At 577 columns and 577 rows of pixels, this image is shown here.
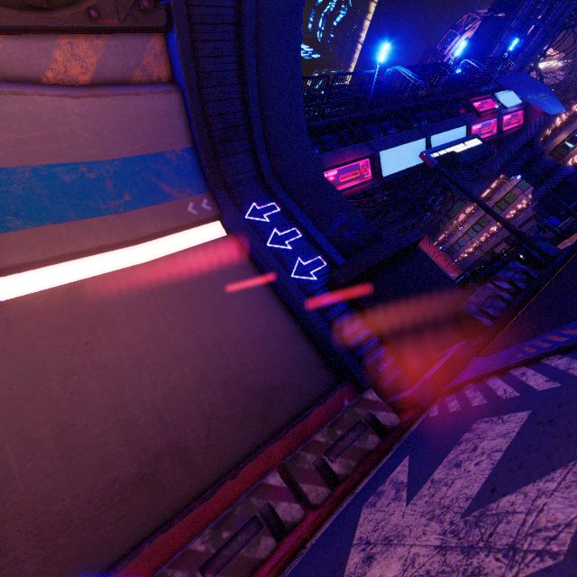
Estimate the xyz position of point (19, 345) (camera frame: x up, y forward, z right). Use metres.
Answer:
(-1.32, 6.64, -6.19)

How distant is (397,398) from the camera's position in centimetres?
687

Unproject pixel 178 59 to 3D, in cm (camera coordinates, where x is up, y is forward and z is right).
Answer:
(656, 824, -316)

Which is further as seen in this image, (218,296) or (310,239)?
(310,239)

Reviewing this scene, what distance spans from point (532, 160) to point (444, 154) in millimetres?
20288

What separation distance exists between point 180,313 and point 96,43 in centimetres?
743

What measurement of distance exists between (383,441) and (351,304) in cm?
428

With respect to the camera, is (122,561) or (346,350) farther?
(346,350)

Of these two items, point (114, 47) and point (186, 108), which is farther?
point (186, 108)

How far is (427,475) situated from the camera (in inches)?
150

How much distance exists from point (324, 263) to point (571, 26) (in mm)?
38929

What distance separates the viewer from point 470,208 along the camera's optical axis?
4622 cm

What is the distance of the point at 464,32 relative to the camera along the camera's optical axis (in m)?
35.2

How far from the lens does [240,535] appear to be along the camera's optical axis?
4.73 m

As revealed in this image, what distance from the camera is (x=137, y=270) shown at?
28.4ft

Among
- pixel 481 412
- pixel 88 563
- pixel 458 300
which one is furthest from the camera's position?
pixel 458 300

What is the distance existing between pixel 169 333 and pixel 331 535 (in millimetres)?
5917

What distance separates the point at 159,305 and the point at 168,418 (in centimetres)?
314

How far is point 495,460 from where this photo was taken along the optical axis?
3.15m

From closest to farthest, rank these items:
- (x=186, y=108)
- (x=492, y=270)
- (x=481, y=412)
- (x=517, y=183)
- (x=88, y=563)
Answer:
1. (x=481, y=412)
2. (x=88, y=563)
3. (x=186, y=108)
4. (x=492, y=270)
5. (x=517, y=183)

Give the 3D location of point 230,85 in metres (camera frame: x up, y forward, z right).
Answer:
(6.73, 9.55, -1.93)

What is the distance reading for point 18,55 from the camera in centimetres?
684

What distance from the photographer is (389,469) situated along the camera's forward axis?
190 inches
